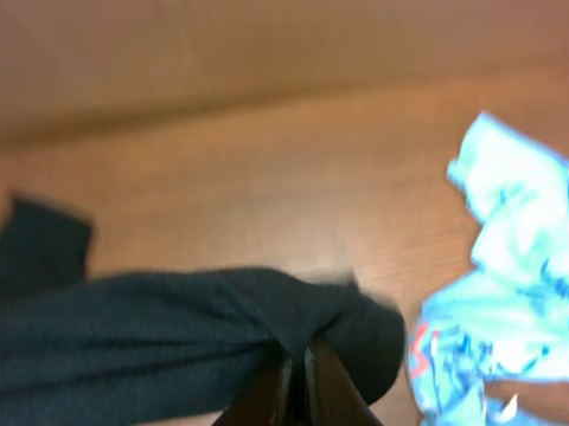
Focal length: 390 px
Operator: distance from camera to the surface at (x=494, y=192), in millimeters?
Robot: 506 millimeters
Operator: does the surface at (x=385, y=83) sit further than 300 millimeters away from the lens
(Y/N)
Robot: Y
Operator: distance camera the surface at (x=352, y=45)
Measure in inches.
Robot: 20.8 inches
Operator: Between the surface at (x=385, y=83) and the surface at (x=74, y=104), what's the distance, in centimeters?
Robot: 47.8 centimeters
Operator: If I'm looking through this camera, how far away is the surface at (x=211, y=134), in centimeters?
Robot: 61.9 centimeters
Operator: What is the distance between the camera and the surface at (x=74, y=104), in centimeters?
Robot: 57.5 centimeters
